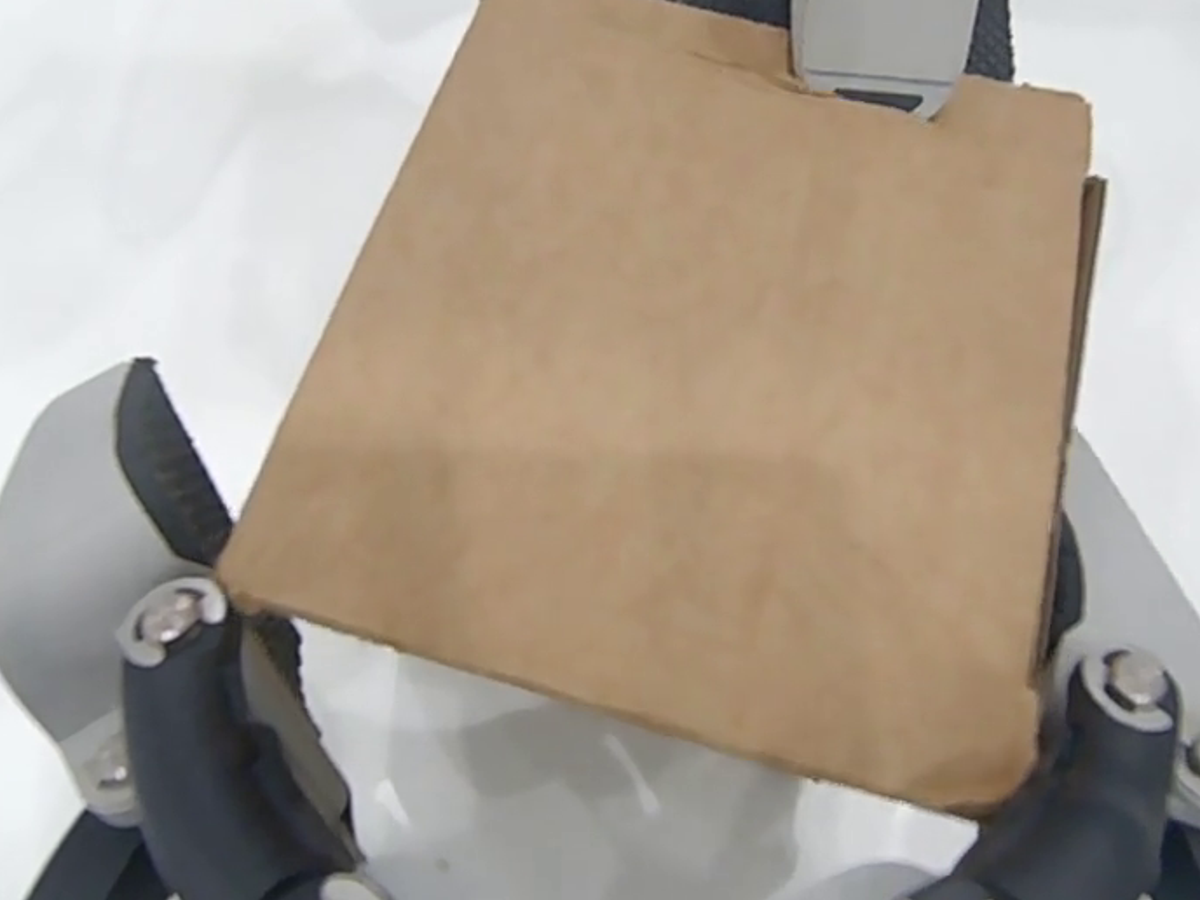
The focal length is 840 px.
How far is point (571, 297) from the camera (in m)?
0.093
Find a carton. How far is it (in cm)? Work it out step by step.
Pixel: (705, 433)
Edge pixels: (346, 284), (1059, 467)
Size in the image = √((1059 - 346)² + (467 - 284)²) = 736 px
Actual size ≈ 8.2 cm
Distance = focal length · actual size / size in the image = 840 · 8.2 / 736 = 9.4 cm
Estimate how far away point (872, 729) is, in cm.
7.9
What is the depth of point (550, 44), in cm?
10.5
